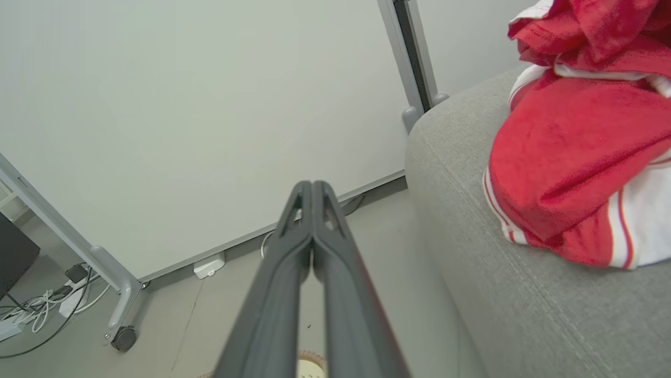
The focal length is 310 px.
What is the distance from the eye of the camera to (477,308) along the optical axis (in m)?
0.306

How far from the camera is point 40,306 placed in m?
1.157

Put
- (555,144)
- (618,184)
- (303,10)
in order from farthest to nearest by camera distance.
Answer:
(303,10) → (555,144) → (618,184)

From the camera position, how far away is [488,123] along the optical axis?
37.3cm

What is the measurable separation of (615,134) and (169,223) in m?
0.922

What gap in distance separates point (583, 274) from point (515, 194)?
0.215ft

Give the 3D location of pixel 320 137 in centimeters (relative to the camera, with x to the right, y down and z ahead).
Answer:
(-4.1, -12.8, 77.0)

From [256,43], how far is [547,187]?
0.610 metres

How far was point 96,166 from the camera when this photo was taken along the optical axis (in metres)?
0.725

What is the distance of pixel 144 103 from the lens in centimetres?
66.4

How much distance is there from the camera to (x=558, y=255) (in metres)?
0.228

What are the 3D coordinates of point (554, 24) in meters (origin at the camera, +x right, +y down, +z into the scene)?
(0.177, -0.133, 0.250)

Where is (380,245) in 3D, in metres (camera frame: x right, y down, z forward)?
(0.109, 0.141, 0.784)

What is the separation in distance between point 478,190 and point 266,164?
575mm

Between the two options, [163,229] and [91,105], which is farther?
[163,229]

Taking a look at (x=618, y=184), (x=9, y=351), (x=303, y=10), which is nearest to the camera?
(x=618, y=184)

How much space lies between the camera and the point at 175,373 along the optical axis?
2.307ft

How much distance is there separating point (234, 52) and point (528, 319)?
66.4 centimetres

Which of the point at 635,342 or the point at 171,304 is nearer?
the point at 635,342

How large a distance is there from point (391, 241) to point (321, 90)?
0.403 m

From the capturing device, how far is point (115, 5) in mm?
557

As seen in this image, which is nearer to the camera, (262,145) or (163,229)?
(262,145)

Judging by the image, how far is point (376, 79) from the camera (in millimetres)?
713
